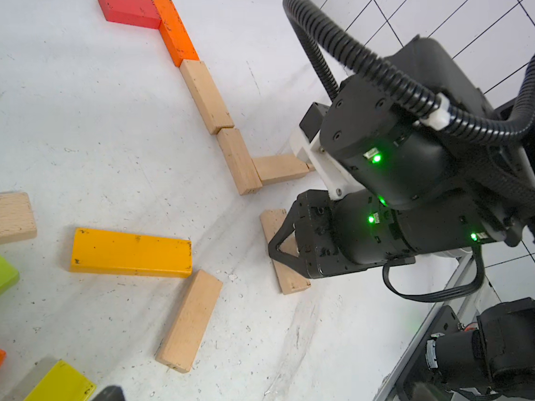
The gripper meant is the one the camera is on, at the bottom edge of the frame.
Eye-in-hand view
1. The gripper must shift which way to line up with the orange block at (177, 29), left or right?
left
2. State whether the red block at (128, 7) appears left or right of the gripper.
left
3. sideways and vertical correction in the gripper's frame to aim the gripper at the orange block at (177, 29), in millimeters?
100 to the left; 106 up
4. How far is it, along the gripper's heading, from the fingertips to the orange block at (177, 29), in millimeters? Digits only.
376
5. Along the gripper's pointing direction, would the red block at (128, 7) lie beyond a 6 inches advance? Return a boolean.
true
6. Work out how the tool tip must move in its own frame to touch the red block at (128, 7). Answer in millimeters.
146 to the left; 124 up; 352 forward
